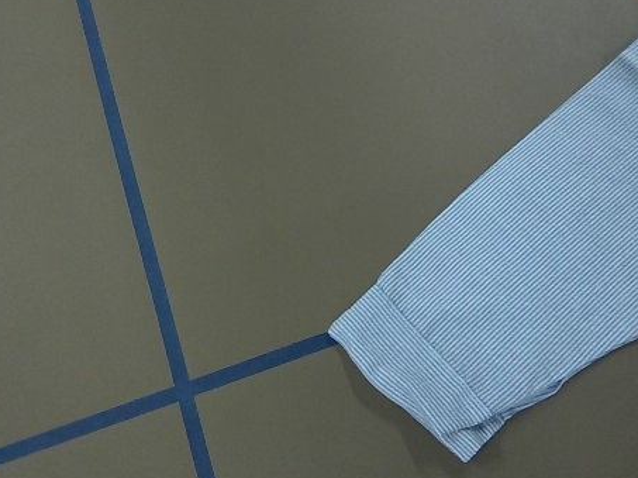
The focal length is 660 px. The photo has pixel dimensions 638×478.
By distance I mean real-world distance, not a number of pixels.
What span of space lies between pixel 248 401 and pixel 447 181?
0.195m

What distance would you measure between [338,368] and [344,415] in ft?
0.093

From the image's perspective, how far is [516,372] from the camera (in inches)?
15.94

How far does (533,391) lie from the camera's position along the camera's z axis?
1.314ft

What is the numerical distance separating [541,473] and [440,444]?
0.204 ft

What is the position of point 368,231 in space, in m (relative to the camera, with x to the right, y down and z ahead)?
(0.033, -0.005, 0.439)

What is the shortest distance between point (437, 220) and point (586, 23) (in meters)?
0.188

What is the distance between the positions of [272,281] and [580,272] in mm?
202

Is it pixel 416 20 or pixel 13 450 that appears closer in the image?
pixel 13 450

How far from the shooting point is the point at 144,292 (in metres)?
0.440

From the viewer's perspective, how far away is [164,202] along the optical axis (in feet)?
1.491

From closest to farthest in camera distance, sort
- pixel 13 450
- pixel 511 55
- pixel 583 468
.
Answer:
pixel 583 468, pixel 13 450, pixel 511 55

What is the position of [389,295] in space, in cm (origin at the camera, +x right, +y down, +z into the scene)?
(4.6, 3.7, 42.7)

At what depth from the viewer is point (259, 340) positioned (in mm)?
427

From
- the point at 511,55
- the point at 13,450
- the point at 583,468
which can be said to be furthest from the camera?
the point at 511,55

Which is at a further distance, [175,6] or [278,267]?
[175,6]

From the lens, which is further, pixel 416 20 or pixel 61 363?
pixel 416 20

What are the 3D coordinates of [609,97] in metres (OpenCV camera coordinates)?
(0.205, -0.099, 0.451)

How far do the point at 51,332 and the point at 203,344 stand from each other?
101 millimetres

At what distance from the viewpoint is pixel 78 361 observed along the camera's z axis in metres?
0.432

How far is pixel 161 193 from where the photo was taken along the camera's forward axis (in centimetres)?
45.6

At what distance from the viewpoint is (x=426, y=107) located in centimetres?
45.8

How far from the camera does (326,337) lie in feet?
1.392
